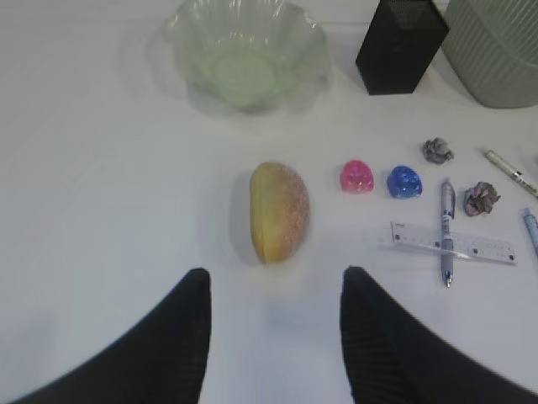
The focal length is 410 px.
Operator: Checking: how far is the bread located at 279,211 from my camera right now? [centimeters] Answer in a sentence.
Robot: The distance between the lens and the bread located at 279,211 is 40 cm.
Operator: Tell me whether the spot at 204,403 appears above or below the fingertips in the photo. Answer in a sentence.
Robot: In the photo, the spot at 204,403 is below the fingertips.
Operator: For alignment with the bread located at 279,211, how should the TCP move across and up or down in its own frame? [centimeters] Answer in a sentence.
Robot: Aligning the claw with the bread located at 279,211 in gripper coordinates takes 1 cm to the right and 9 cm down.
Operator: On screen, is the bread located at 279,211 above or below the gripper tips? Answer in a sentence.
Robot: The bread located at 279,211 appears above the gripper tips in the photo.
